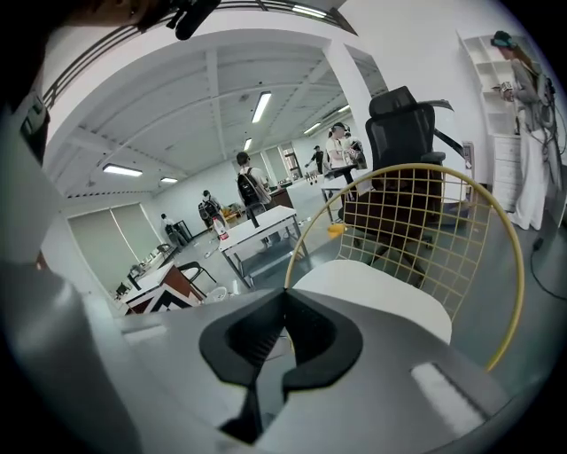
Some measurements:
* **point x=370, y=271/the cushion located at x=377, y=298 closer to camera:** cushion located at x=377, y=298
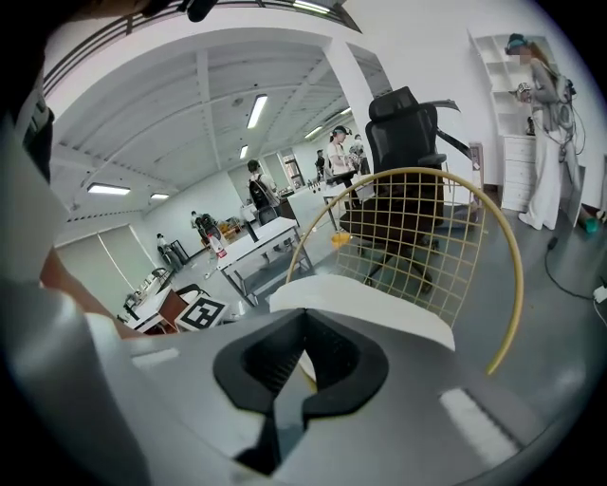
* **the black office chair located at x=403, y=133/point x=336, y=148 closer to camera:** black office chair located at x=403, y=133
